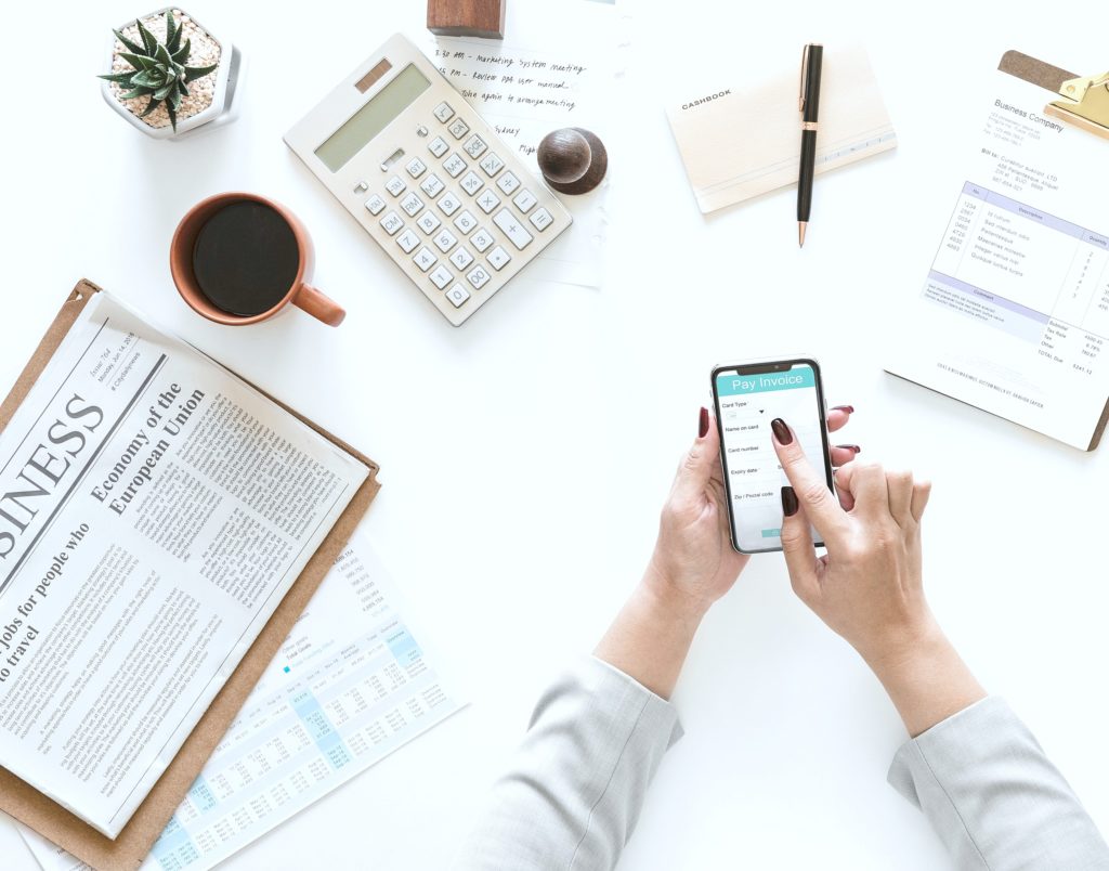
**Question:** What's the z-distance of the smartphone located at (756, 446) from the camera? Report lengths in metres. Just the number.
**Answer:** 0.832

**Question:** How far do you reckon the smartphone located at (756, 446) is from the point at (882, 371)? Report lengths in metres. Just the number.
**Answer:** 0.124

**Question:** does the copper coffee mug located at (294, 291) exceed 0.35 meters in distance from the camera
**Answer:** yes

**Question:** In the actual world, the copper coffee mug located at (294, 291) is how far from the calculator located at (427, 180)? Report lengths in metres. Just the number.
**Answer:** 0.131

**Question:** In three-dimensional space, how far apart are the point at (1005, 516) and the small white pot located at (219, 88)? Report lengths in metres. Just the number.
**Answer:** 0.637

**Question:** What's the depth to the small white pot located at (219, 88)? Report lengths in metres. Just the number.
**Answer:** 0.840

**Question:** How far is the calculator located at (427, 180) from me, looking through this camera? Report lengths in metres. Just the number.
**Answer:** 0.872

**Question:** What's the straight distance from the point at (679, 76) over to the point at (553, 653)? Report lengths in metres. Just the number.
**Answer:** 0.429

